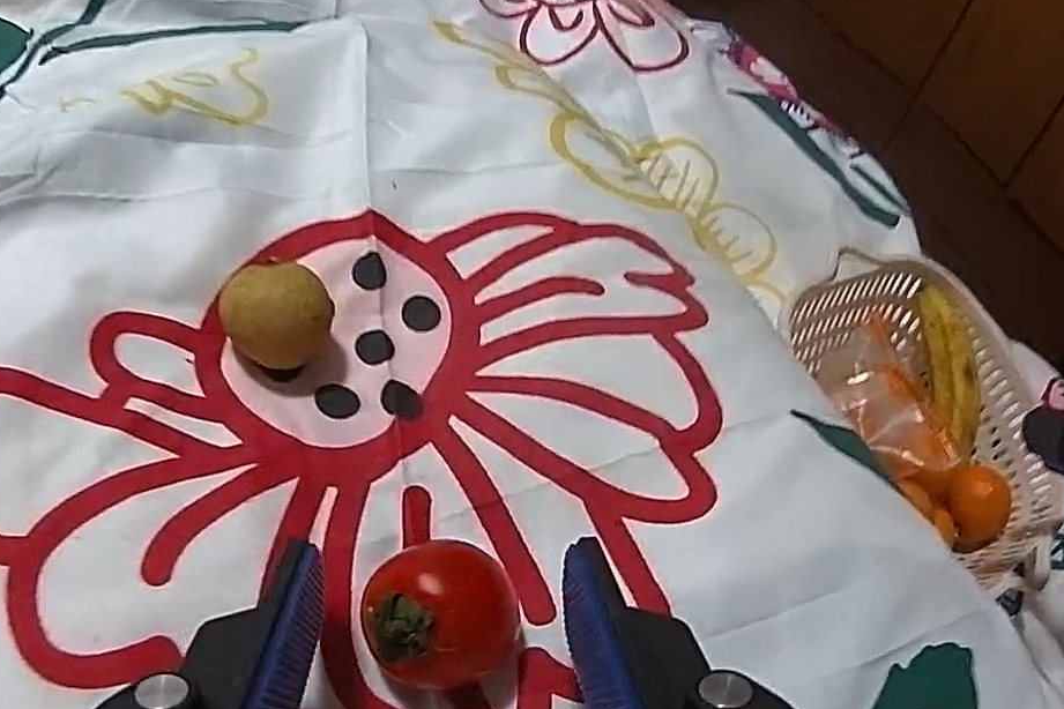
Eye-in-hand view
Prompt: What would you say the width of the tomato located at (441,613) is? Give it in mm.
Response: 28

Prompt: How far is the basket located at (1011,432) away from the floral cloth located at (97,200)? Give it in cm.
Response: 43.0

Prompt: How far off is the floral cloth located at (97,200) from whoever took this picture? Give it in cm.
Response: 19.0

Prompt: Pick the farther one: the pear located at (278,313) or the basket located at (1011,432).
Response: basket

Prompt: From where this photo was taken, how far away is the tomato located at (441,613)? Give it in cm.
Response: 11.8

